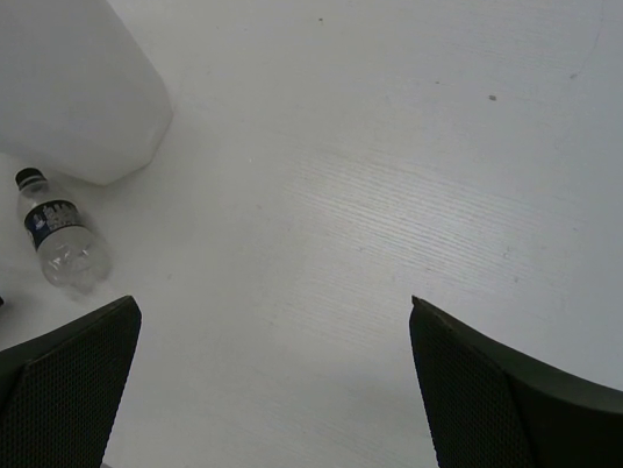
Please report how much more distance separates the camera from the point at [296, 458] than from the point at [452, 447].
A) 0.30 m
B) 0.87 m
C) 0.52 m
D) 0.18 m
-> A
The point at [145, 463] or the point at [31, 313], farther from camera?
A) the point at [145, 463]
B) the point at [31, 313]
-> B
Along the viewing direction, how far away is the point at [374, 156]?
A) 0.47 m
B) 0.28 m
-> A
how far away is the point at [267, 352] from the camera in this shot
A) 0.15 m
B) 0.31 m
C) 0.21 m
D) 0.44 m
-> D
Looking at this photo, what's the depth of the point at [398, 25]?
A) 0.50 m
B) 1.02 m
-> A
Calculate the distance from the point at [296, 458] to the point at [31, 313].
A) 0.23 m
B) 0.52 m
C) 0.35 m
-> C
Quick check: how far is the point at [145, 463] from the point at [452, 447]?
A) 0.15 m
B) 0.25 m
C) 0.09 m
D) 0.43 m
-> D
